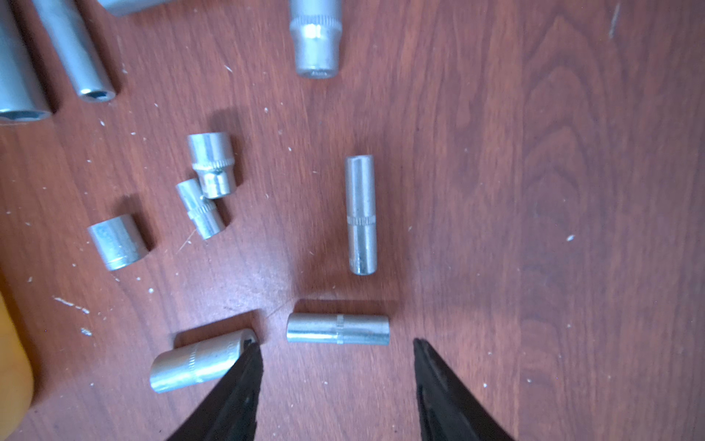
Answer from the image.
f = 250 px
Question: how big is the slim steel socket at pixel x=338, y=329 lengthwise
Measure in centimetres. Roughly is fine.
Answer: 5

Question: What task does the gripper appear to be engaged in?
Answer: The gripper appears to be positioned to pick up sockets scattered on the surface.

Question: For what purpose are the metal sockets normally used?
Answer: They are normally fitted to a ratchet or driver handle to tighten or loosen nuts and bolts.

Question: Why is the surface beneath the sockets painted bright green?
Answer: The surface is not bright green; it is reddish-brown with a wood-grain pattern.

